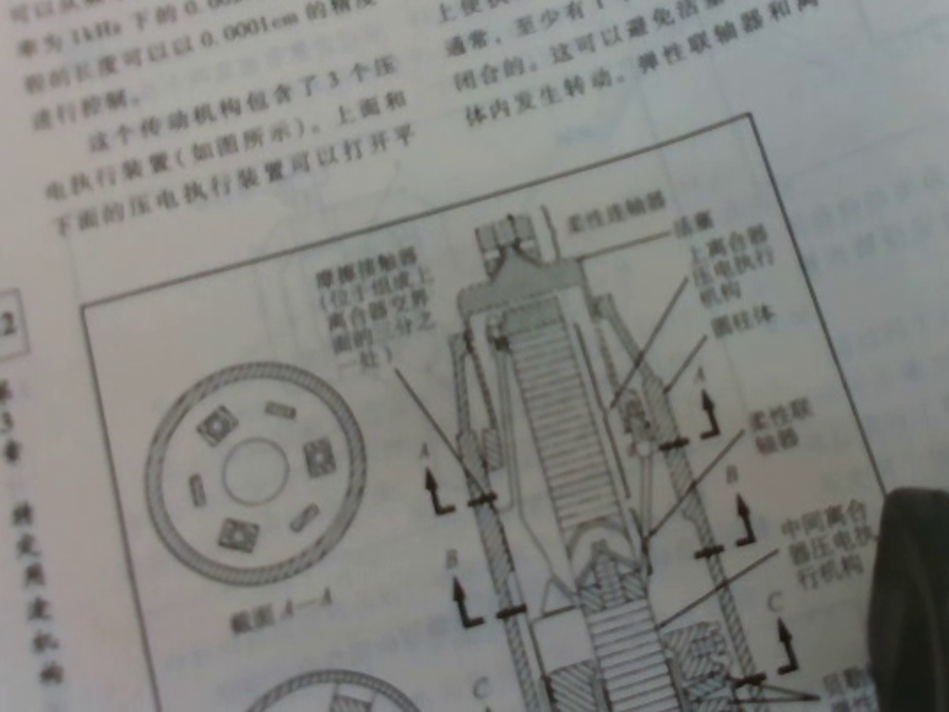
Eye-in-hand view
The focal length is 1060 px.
Query: Would a 4 centimeters slot accommodate the line-drawn diagram at <255, 460> widthwise?
Result: yes
Query: From this vantage point, how far off is the page at <506, 251>?
Result: 13.6 centimeters
